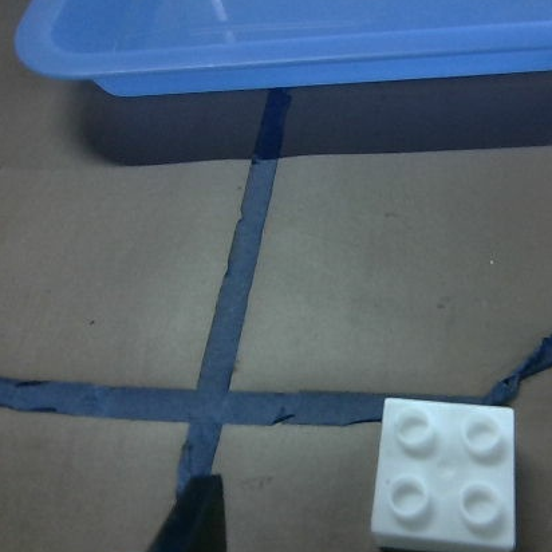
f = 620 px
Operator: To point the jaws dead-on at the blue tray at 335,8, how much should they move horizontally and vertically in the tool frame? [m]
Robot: 0.025 to the left, 0.159 up
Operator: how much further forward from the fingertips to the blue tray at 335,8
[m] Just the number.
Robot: 0.140
